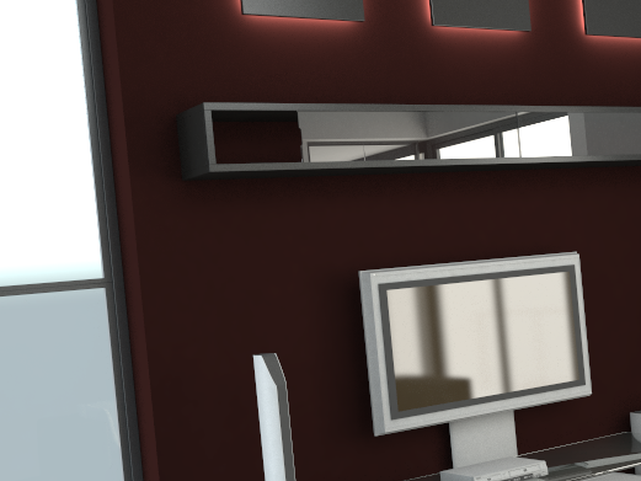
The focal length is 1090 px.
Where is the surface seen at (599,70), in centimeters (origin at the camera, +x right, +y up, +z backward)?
(165, 100, -643)

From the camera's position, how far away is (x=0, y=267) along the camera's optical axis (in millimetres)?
4808

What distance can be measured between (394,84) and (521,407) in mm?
1831

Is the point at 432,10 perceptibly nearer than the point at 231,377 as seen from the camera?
No

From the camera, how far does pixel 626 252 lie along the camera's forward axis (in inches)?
253

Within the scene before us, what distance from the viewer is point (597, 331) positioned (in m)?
6.26

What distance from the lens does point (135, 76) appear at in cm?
497

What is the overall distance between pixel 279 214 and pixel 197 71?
77 centimetres

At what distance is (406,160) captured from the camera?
5297 millimetres

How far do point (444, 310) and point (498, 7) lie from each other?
1.74m

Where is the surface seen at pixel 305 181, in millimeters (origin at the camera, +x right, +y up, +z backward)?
(-70, 287, -5359)

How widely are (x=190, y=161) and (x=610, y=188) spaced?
2721mm

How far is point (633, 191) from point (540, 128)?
3.49 feet

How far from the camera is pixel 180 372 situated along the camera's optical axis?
4.95 meters

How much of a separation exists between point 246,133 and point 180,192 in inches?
17.8

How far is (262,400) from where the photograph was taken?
4782 mm

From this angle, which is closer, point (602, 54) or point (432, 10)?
point (432, 10)

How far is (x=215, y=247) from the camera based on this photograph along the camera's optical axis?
5.09 metres

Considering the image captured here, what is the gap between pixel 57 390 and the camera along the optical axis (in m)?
4.88

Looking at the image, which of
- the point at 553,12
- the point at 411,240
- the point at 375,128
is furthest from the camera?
the point at 553,12

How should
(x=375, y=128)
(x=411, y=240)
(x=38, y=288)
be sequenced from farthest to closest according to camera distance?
(x=411, y=240)
(x=375, y=128)
(x=38, y=288)

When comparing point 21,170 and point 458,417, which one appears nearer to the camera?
point 21,170

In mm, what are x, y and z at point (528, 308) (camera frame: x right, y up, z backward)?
(1108, -360, -5754)
